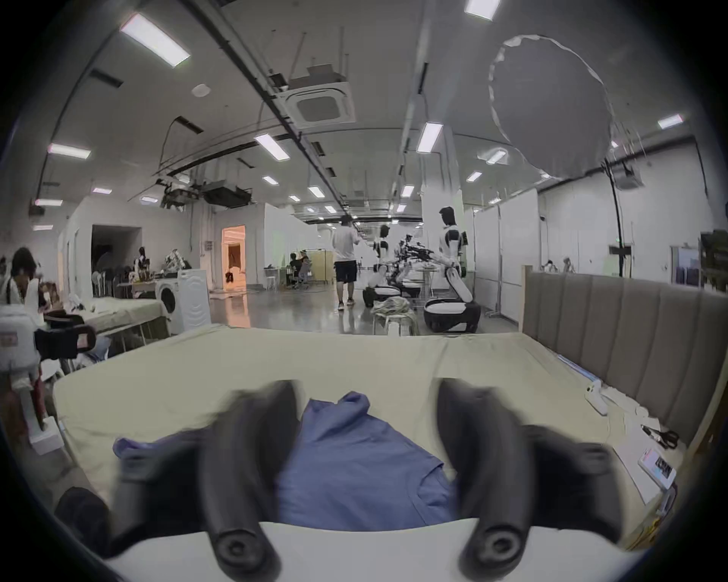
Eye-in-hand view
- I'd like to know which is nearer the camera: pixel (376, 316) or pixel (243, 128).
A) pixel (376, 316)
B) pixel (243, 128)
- A
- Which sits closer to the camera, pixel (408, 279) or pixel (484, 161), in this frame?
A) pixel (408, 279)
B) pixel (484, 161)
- A
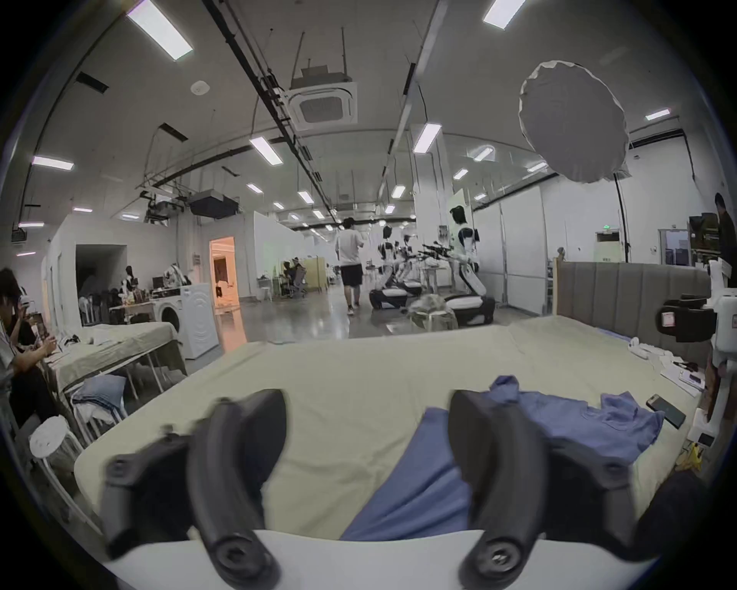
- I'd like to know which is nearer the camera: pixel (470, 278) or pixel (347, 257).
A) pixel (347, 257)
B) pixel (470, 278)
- B
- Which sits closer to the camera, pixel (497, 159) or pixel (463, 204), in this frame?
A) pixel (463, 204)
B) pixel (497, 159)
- A
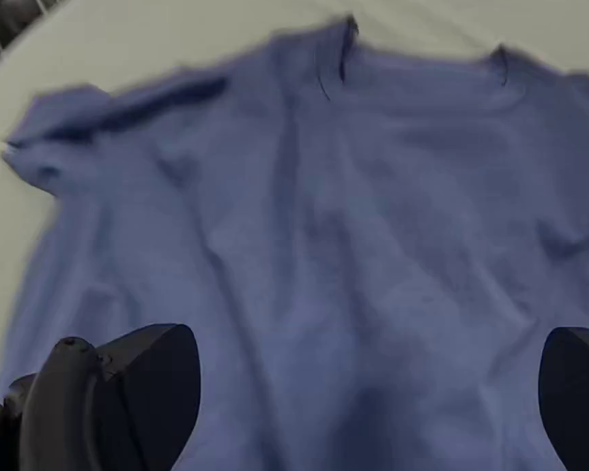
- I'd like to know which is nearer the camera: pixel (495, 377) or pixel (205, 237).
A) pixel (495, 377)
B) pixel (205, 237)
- A
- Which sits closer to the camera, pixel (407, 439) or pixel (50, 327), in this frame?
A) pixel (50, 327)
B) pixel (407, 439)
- B
